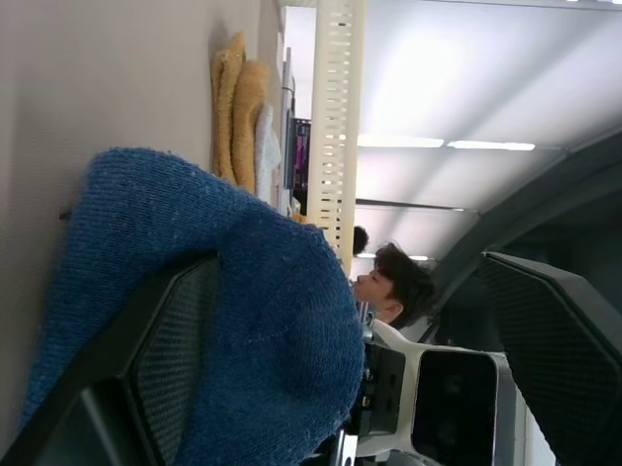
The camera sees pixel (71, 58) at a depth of 3.5 inches.
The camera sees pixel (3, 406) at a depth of 2.7 inches.
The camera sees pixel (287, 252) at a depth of 4.1 inches.
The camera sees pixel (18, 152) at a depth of 2.9 inches.
